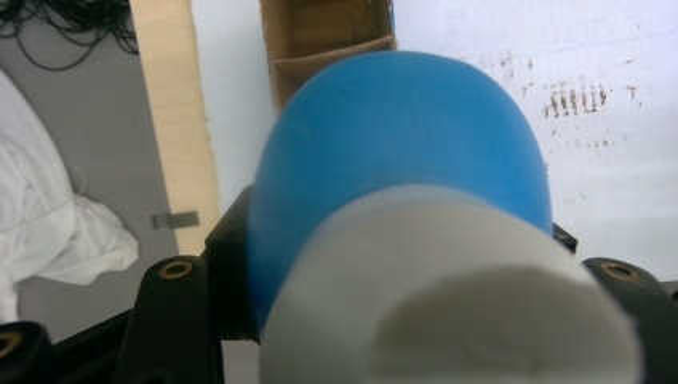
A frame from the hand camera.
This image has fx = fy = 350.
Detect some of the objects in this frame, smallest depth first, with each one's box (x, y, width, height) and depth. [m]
1. cardboard box: [261, 0, 134, 112]; 0.416 m
2. white cloth: [0, 70, 138, 253]; 1.168 m

